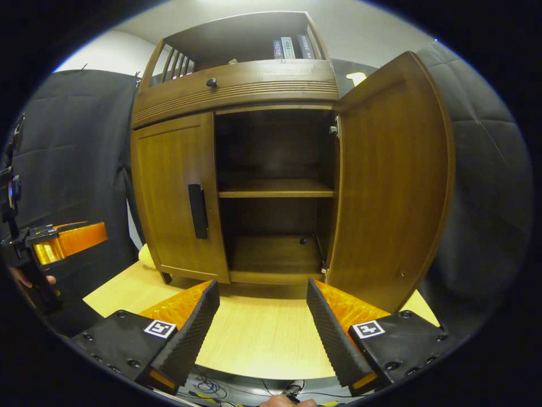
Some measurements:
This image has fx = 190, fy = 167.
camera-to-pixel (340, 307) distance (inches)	3.7
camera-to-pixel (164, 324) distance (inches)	2.4
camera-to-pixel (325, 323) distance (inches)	3.4
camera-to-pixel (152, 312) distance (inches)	2.9
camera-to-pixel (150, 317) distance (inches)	2.7
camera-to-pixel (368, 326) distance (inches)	2.3
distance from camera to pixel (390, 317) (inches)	2.4
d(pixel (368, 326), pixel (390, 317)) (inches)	0.6
